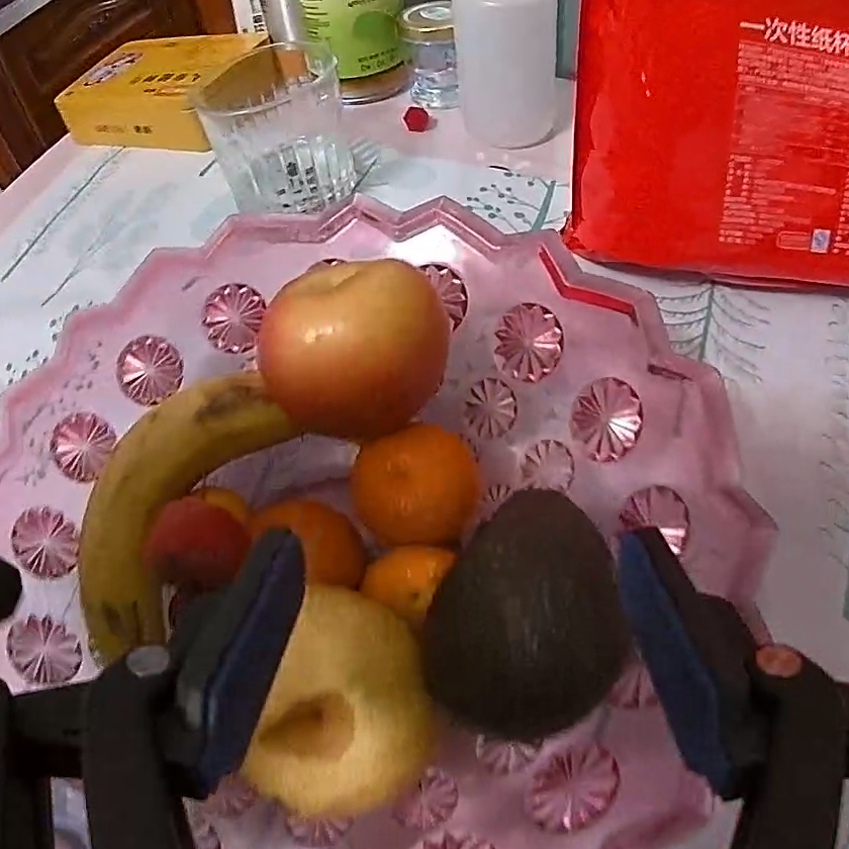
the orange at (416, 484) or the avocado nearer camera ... The avocado.
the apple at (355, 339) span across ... 7 cm.
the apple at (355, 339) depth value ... 19 cm.
